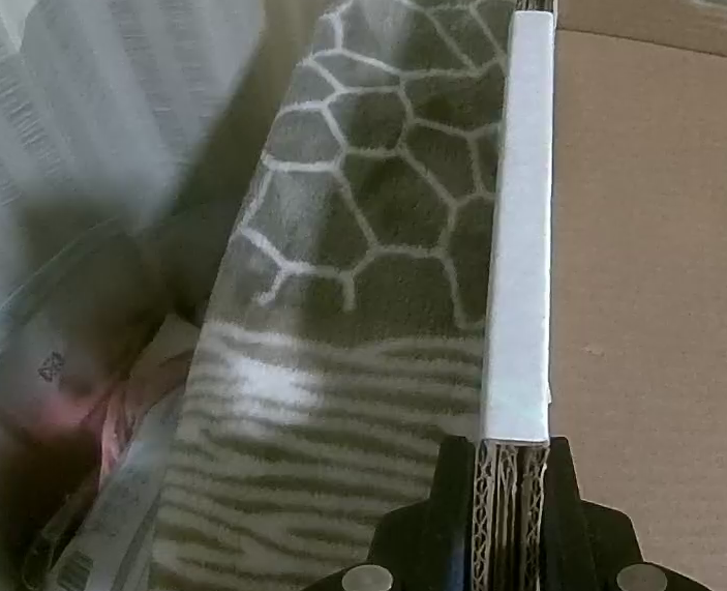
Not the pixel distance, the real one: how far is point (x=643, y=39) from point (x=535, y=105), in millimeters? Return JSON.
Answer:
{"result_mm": 170}
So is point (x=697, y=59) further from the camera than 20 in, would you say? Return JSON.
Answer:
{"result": false}
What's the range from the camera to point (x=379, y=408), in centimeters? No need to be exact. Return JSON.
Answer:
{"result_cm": 16}
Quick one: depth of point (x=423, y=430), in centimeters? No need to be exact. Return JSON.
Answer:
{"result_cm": 15}
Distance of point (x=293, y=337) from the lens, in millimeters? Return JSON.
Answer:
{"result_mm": 169}
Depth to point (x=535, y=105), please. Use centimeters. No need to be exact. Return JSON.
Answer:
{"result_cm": 13}
